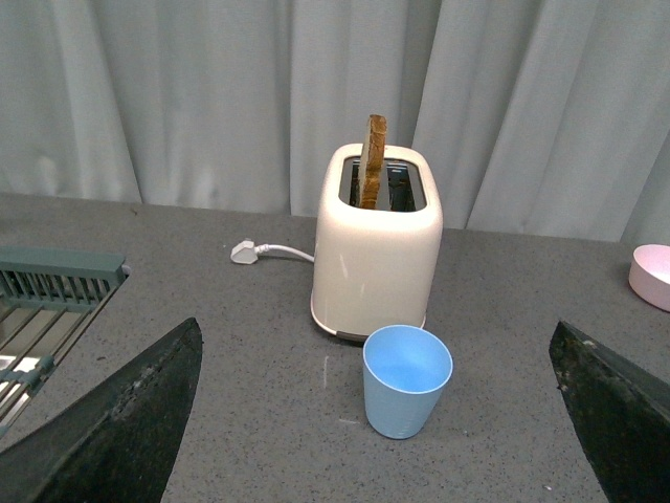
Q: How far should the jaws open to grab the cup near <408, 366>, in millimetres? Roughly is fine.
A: 72 mm or so.
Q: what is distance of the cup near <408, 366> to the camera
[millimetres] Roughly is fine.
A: About 413 mm.
